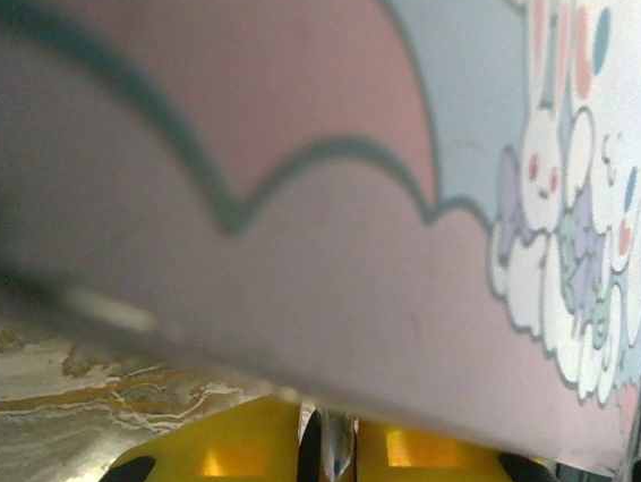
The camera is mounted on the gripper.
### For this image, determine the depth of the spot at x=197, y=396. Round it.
0.10 m

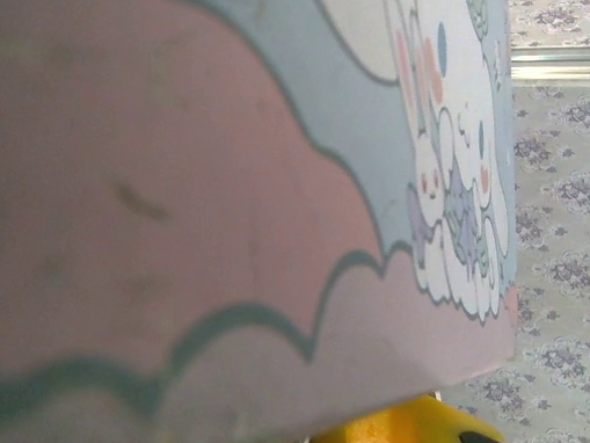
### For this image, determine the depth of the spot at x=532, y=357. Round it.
0.62 m

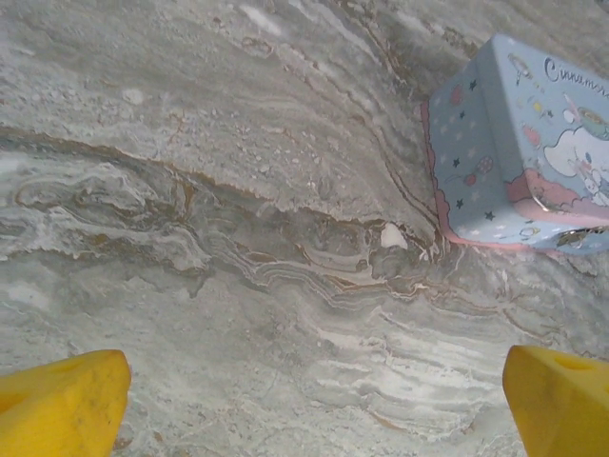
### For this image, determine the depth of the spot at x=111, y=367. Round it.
0.09 m

